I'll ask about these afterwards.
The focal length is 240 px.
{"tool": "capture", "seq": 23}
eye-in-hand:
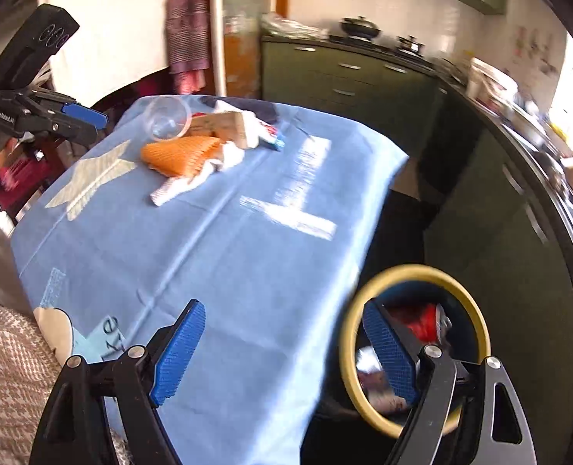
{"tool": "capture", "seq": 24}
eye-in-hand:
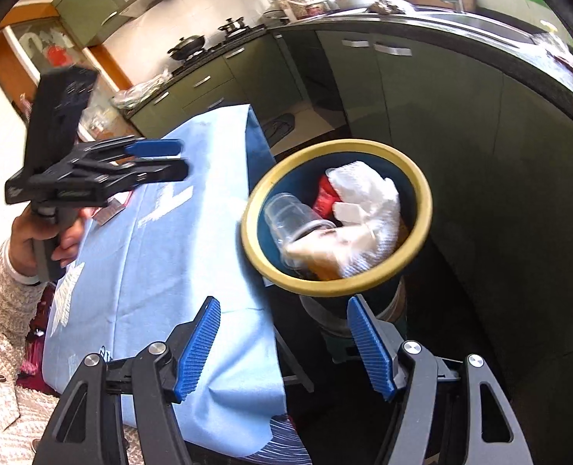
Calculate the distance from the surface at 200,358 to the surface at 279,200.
24.5 centimeters.
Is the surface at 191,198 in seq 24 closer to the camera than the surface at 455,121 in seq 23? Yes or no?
Yes.
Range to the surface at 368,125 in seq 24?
86.0 centimeters.
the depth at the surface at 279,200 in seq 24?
30.9 centimeters.
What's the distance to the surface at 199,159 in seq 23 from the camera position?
30.0 centimeters.
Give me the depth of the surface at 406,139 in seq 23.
159.2 centimeters.
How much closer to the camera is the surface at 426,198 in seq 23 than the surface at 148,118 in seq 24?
30.3 centimeters.
